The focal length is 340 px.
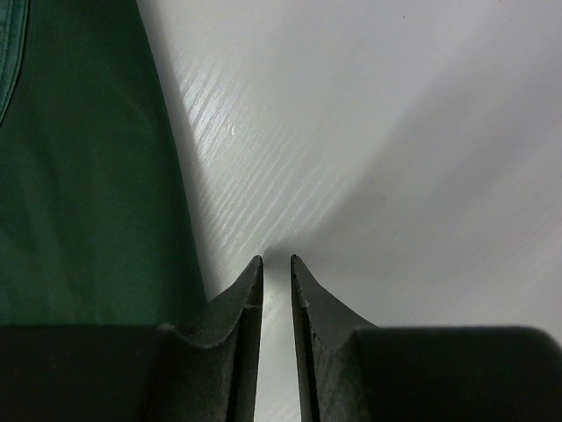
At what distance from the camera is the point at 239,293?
0.099m

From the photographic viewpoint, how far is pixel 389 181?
13.9 centimetres

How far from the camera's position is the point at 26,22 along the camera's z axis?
135mm

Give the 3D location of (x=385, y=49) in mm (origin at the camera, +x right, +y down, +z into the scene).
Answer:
(40, -60, 127)

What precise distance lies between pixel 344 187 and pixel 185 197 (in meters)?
0.068

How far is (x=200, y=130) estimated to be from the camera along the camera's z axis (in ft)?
0.465

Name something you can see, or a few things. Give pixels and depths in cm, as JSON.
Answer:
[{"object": "napkin", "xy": [79, 176], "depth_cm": 15.1}]

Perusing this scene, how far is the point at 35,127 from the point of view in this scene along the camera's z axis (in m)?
0.147

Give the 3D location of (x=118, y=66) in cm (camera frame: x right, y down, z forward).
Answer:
(-6.5, -5.8, 13.6)

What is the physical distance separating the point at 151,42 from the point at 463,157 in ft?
0.430

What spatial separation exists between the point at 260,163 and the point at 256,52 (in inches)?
1.70

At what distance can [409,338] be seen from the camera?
3.3 cm

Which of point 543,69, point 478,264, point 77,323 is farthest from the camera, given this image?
point 77,323

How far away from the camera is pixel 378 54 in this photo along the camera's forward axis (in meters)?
0.128

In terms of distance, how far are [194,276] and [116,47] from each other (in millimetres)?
101

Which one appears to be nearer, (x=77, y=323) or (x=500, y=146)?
(x=500, y=146)

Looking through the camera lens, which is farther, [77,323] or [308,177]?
[77,323]

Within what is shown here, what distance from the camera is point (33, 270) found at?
0.166 metres
